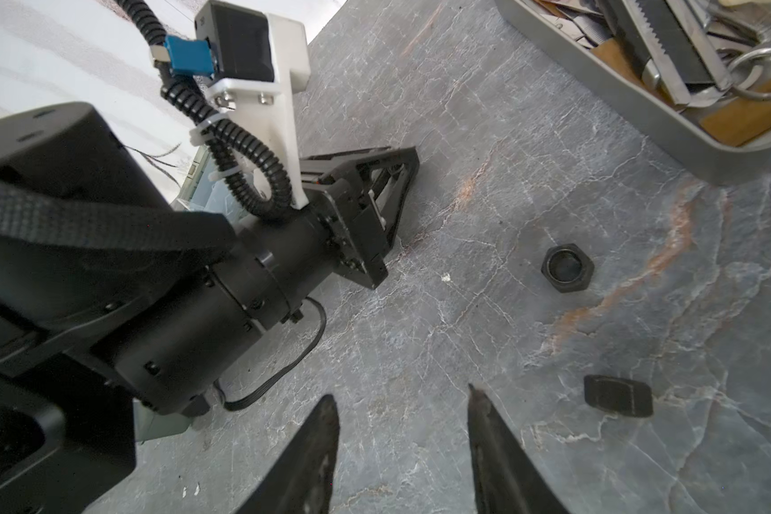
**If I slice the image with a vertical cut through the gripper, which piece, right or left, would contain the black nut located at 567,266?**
right

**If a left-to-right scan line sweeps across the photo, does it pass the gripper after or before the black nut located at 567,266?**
before

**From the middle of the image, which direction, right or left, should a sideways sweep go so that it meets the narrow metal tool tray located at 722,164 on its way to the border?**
right

